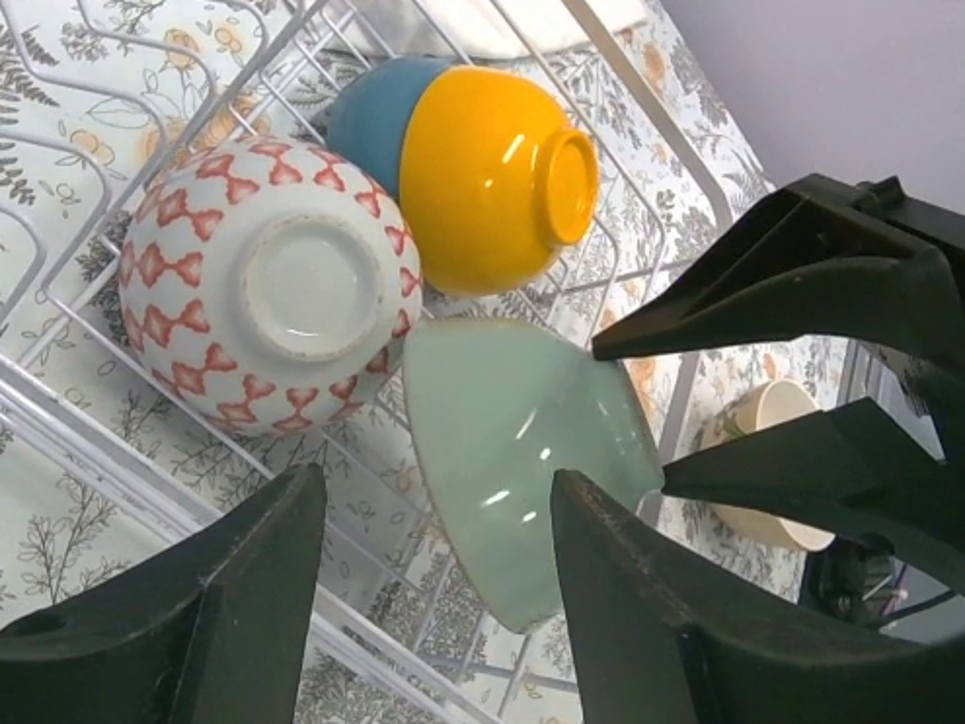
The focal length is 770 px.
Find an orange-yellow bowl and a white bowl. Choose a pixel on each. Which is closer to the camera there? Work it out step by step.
Orange-yellow bowl: at (500, 174), depth ≈ 33.1 cm
White bowl: at (273, 291), depth ≈ 25.0 cm
Compare the depths: 25.0 < 33.1
Closer: white bowl
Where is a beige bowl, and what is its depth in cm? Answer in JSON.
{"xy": [780, 399], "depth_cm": 54.1}
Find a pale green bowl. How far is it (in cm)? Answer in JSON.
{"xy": [511, 404], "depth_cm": 24.0}
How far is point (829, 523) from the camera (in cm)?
22.8
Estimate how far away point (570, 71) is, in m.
0.554
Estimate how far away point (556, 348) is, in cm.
25.3
